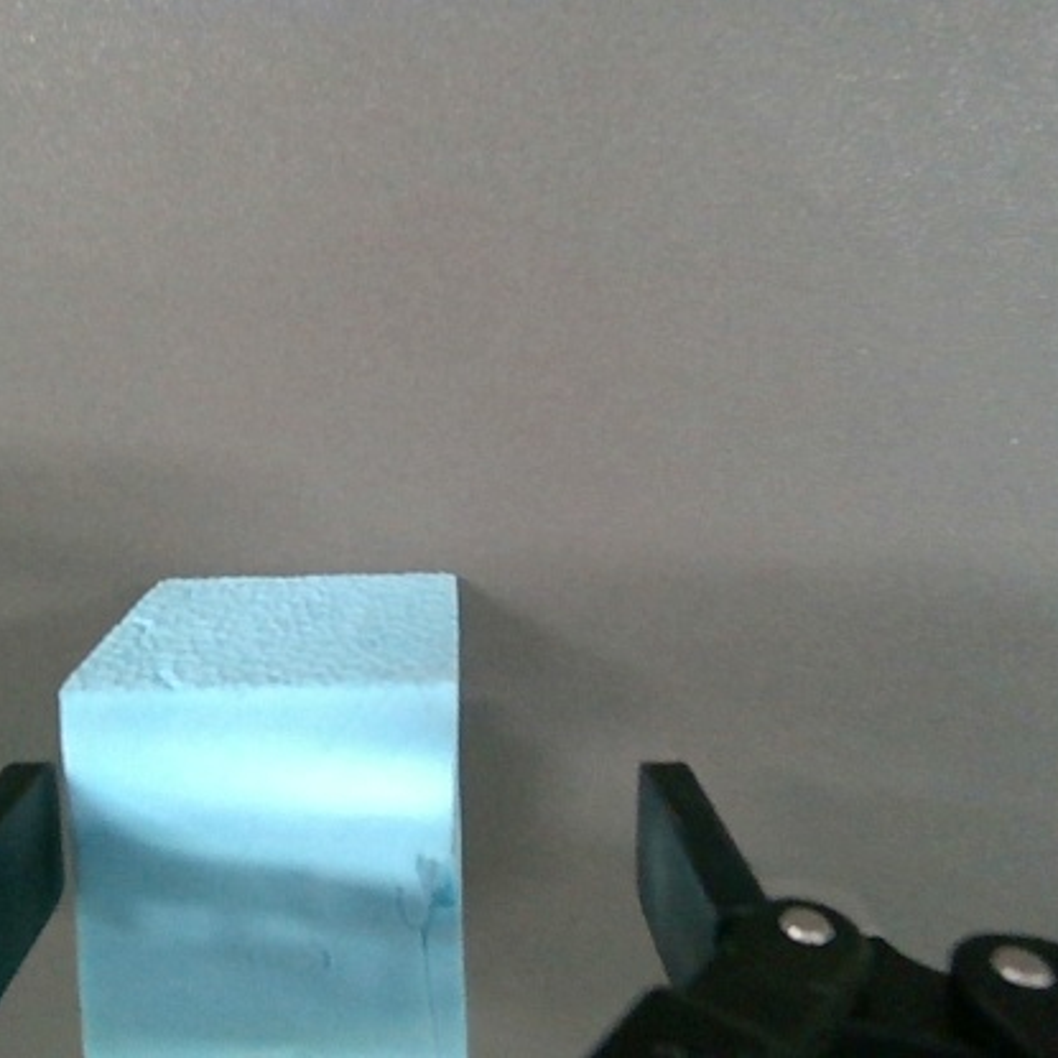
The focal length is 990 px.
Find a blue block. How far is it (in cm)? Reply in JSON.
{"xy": [261, 725], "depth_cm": 13.5}
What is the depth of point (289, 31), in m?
0.18
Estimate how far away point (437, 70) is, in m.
0.18
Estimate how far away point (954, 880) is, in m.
0.20
